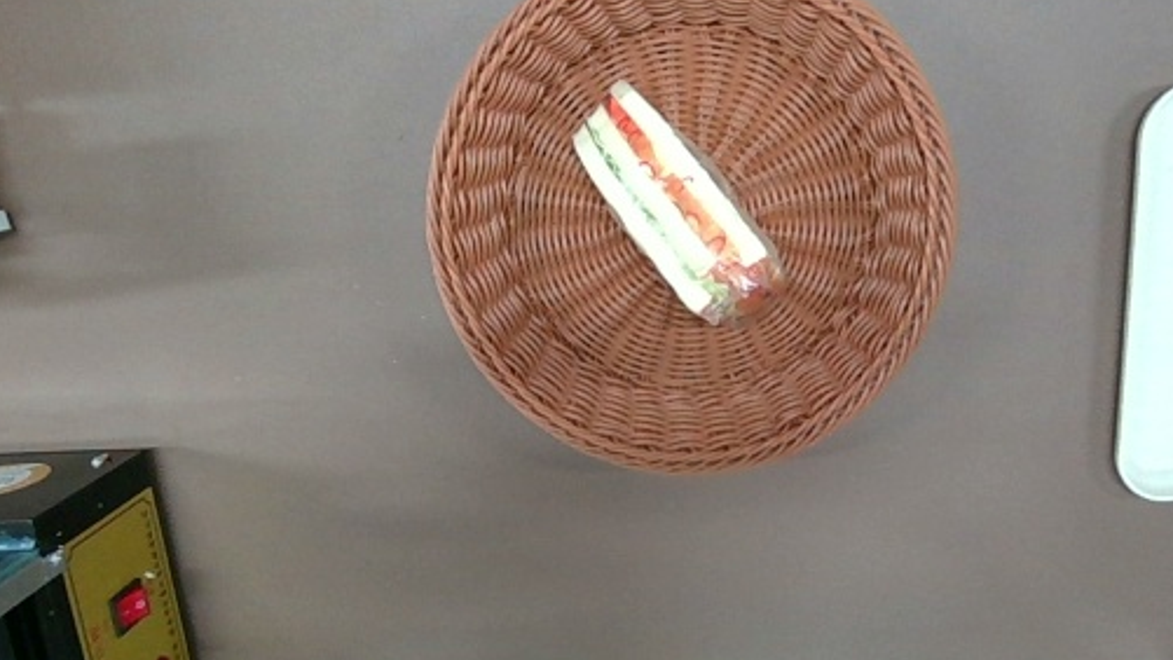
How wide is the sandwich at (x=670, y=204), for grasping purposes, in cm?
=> Approx. 5.2cm
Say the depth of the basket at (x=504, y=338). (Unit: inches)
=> Approx. 21.2in
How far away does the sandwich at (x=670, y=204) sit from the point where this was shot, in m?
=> Approx. 0.461m
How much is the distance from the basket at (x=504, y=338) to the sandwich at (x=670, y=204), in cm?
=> Approx. 14.1cm
